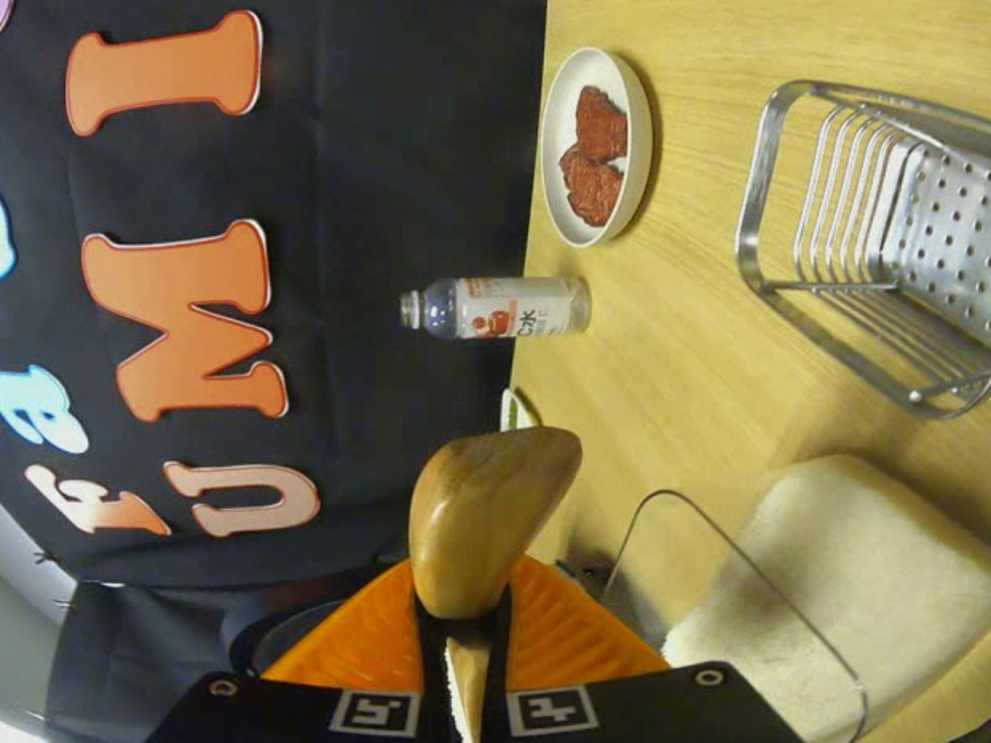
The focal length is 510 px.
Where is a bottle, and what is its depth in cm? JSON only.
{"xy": [463, 306], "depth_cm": 48.9}
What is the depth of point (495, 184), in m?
0.695
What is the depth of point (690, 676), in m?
0.061
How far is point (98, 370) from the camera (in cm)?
74.0
